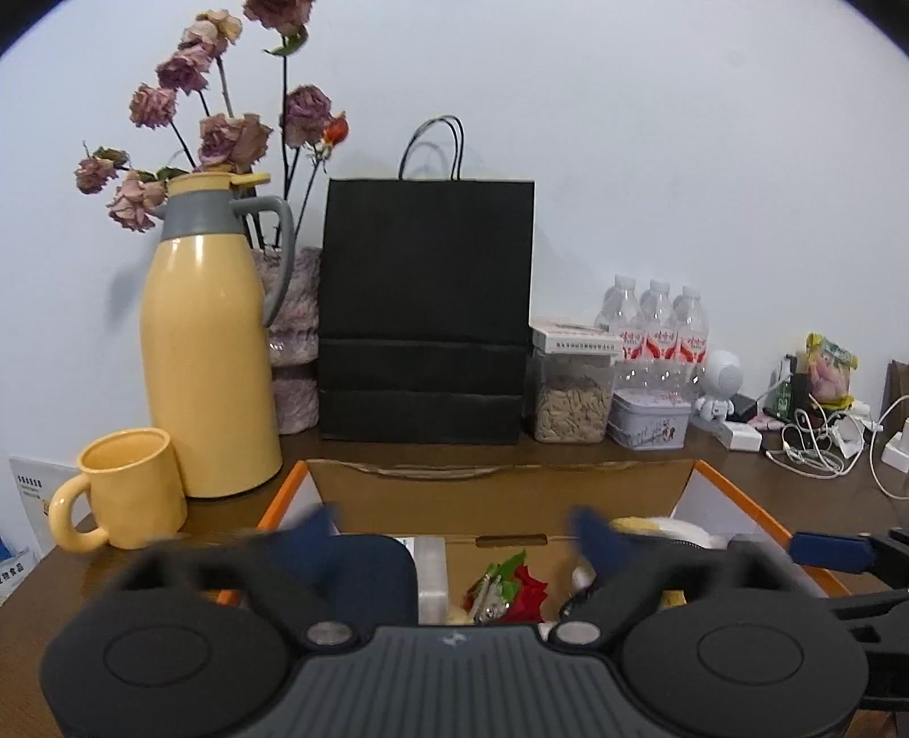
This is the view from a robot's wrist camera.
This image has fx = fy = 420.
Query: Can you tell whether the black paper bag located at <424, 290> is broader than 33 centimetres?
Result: nope
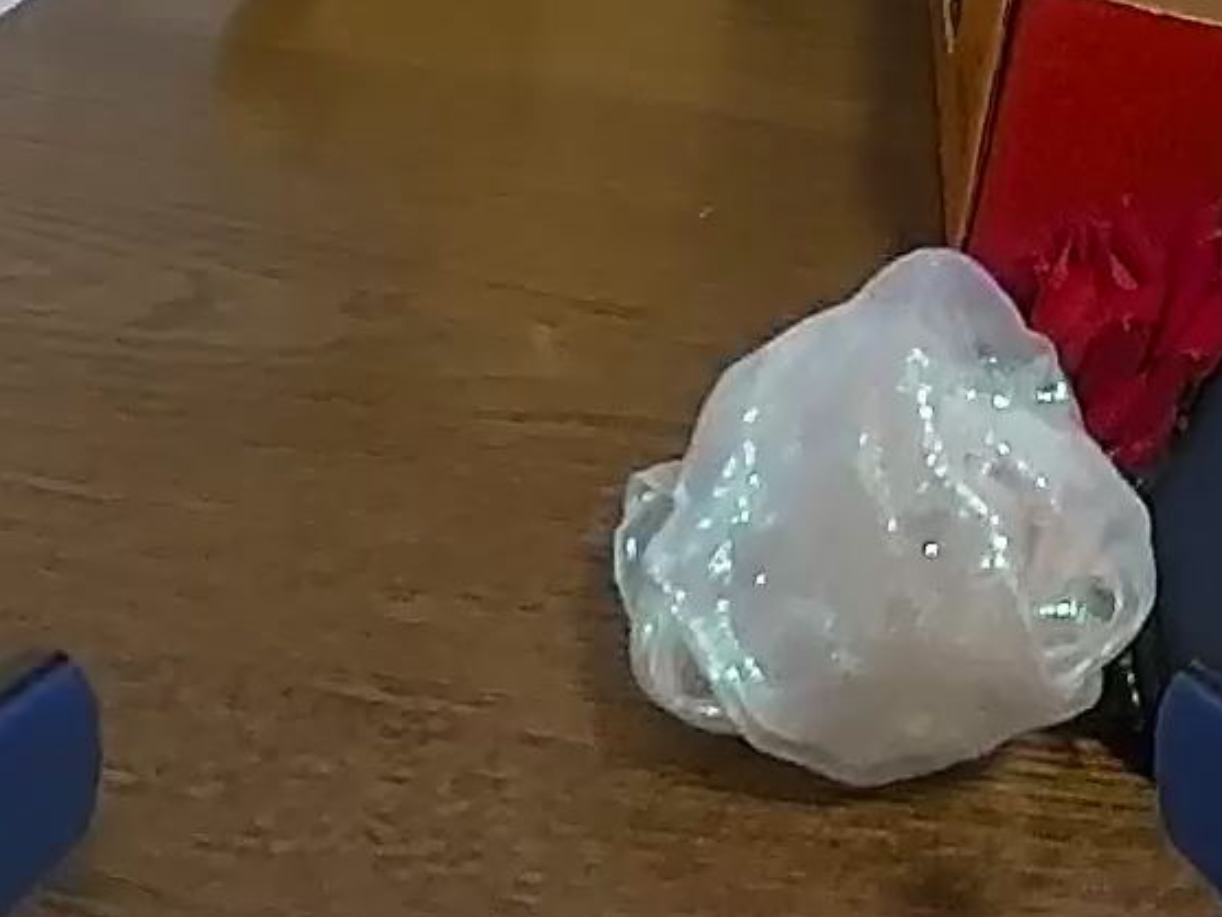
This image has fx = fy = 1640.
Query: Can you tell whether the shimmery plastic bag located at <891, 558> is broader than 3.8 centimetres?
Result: yep
